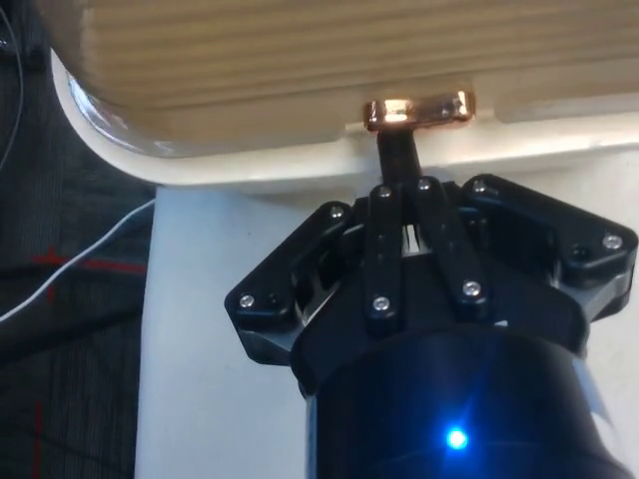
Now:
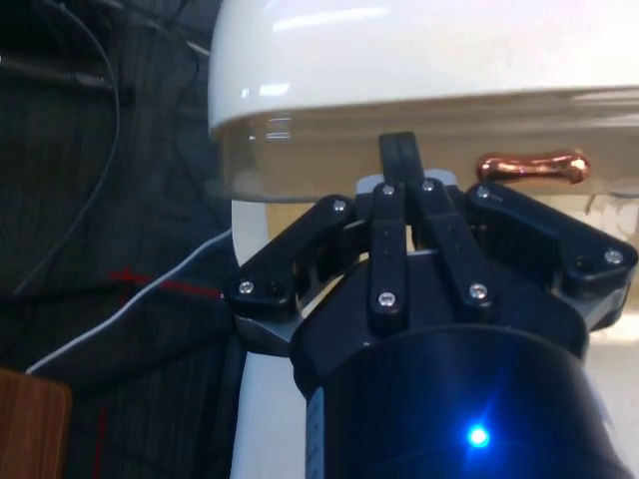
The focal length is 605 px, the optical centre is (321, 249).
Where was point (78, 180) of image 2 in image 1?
out of view
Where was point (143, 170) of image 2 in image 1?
[59, 140]
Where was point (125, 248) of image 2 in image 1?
[46, 227]
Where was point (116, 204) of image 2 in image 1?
[32, 179]
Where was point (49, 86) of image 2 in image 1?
out of view
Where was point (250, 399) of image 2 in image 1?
[153, 343]
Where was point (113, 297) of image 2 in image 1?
[38, 281]
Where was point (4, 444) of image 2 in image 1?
out of view
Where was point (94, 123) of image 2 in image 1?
[1, 93]
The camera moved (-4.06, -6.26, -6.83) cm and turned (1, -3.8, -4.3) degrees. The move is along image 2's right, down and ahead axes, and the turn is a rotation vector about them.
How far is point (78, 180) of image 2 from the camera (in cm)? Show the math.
Same point in image 1: out of view, so can't triangulate
Depth by eye ≈ 145.7 cm
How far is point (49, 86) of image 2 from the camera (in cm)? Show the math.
Same point in image 1: out of view, so can't triangulate
Depth by eye ≈ 142.6 cm
